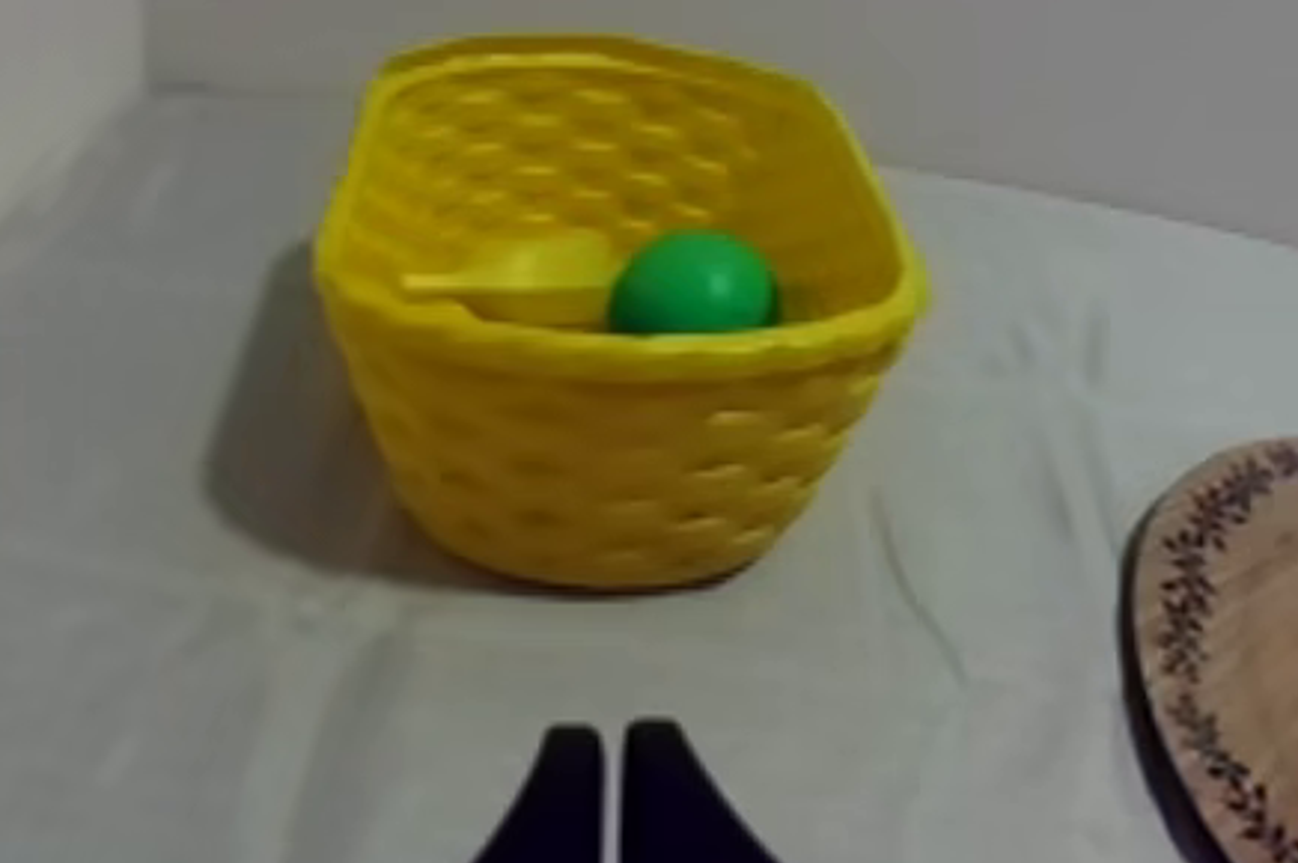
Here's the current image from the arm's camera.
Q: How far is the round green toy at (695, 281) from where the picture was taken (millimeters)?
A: Around 433 mm.
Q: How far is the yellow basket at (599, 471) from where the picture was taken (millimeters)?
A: Around 331 mm.
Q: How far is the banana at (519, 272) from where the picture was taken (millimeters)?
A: Around 511 mm.
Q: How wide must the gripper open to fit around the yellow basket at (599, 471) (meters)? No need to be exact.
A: Roughly 0.17 m.
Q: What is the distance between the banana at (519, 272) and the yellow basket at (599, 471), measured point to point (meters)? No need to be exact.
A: 0.20 m or so.
